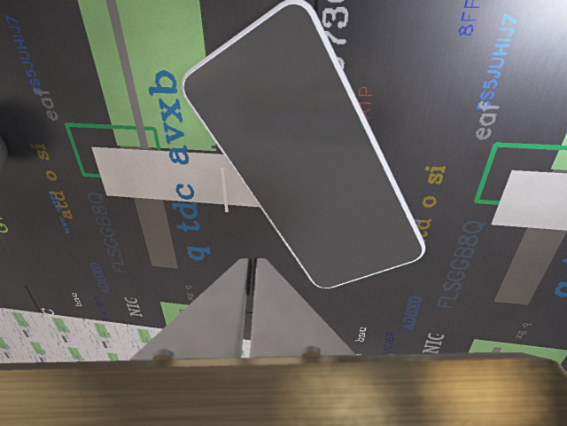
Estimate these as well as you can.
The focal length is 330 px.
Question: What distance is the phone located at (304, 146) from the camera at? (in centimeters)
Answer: 17.4 cm

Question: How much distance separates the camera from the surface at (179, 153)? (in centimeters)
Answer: 19.6 cm

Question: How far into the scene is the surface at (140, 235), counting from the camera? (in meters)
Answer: 0.234 m

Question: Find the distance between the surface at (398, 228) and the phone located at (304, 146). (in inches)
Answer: 2.8 in

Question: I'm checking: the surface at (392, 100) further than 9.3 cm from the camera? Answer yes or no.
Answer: yes

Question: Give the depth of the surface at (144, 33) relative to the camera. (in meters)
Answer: 0.165 m

